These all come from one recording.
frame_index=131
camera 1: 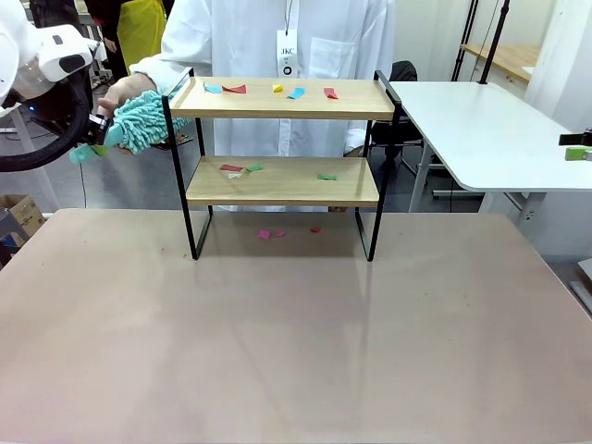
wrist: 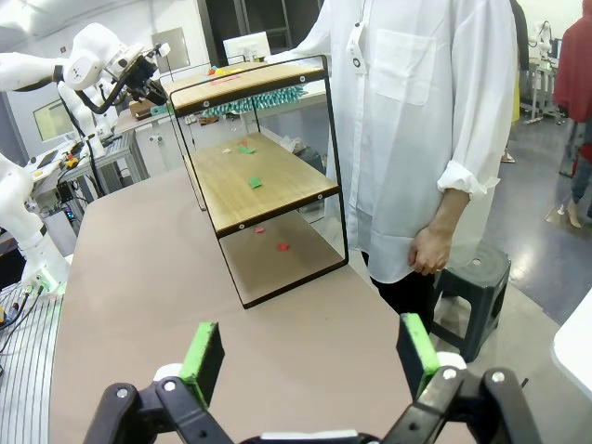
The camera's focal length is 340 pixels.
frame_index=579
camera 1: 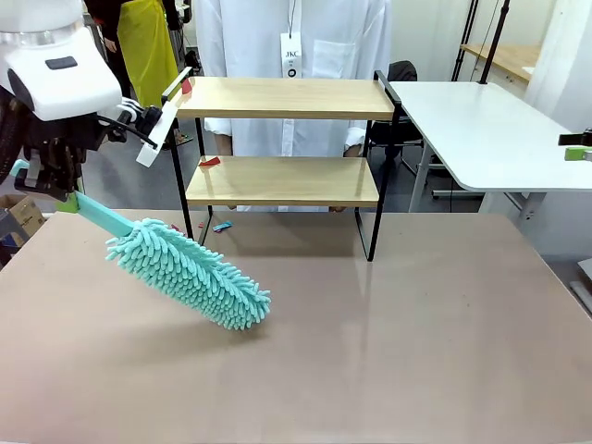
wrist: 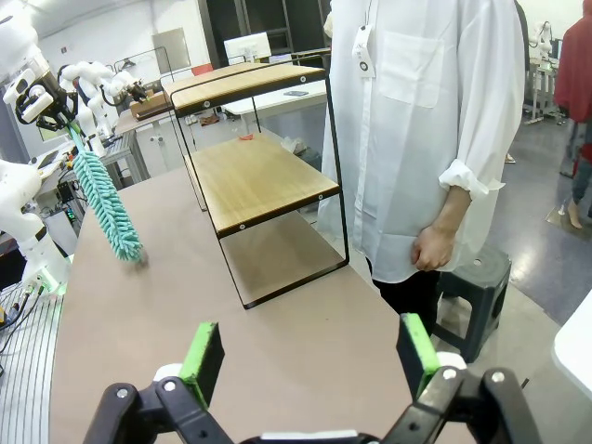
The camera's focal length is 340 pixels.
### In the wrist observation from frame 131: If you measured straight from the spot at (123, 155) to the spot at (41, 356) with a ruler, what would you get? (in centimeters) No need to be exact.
Taking depth into account, the spot at (123, 155) and the spot at (41, 356) are 180 centimeters apart.

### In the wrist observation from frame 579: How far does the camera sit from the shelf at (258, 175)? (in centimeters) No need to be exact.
Looking through the camera, the shelf at (258, 175) is about 61 centimeters away.

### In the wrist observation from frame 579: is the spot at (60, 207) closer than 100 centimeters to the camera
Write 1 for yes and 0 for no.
0

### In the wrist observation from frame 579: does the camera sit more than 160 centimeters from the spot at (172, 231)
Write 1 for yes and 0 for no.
0

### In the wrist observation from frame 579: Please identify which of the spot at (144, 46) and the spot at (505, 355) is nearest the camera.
Of the spot at (505, 355) and the spot at (144, 46), the one nearer the lens is the spot at (505, 355).

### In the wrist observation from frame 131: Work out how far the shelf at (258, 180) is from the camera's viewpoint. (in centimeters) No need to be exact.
In camera coordinates, the shelf at (258, 180) has a depth of 58 centimeters.

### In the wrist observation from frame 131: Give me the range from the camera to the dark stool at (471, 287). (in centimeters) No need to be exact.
The z-distance from the camera to the dark stool at (471, 287) is 103 centimeters.

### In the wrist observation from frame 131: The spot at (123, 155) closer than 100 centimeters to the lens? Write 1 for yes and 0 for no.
0

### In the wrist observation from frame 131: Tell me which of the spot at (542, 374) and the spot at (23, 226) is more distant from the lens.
As for the spot at (542, 374) and the spot at (23, 226), the farther away is the spot at (542, 374).

